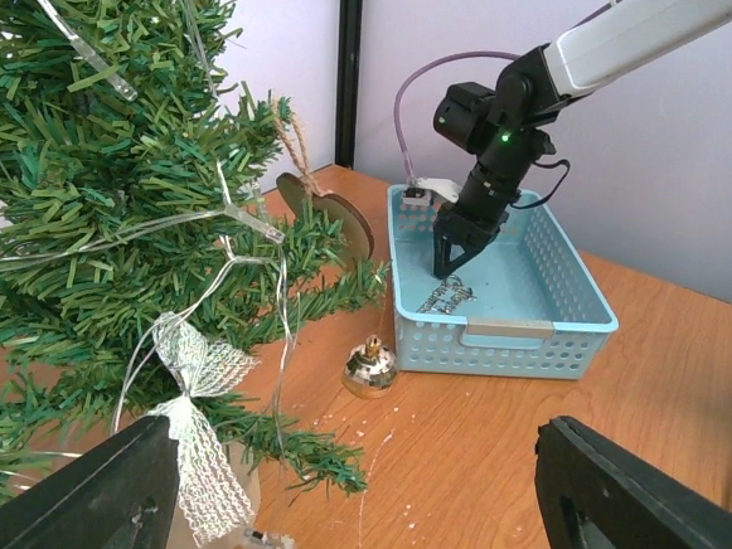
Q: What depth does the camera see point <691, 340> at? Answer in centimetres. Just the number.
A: 58.2
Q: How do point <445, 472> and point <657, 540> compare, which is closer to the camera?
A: point <657, 540>
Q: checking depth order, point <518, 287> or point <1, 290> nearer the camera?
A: point <1, 290>
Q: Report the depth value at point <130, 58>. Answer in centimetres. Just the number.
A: 16.5
